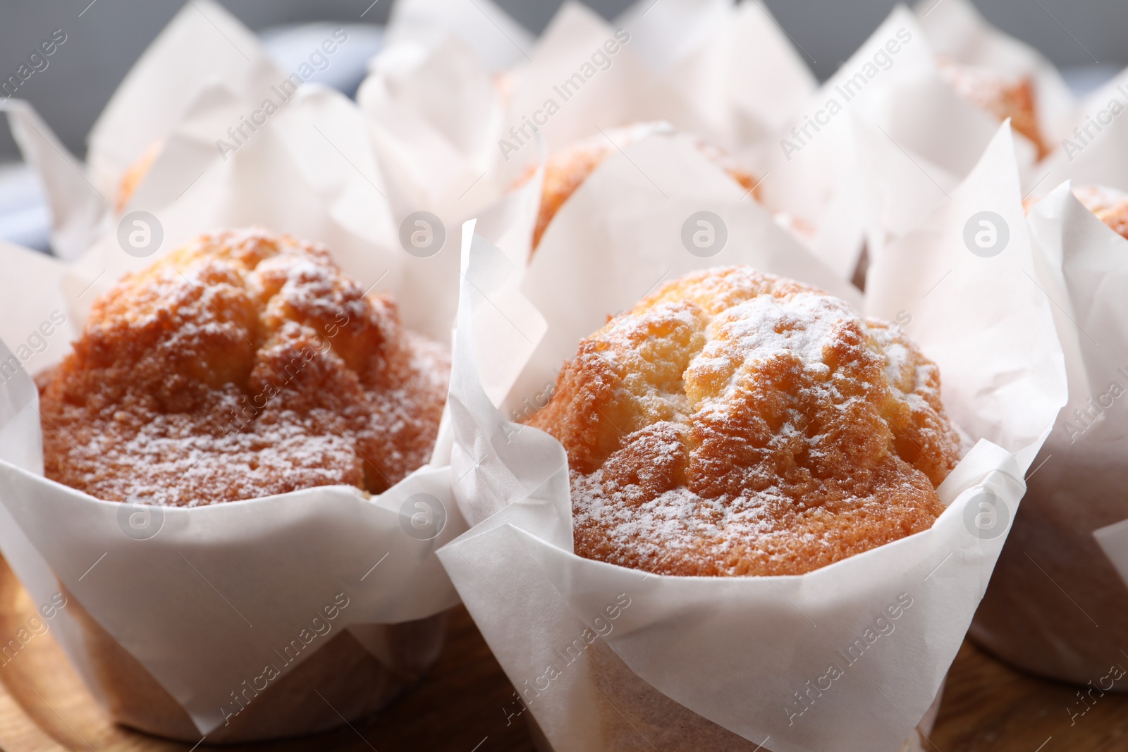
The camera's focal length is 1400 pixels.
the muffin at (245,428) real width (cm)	7.5
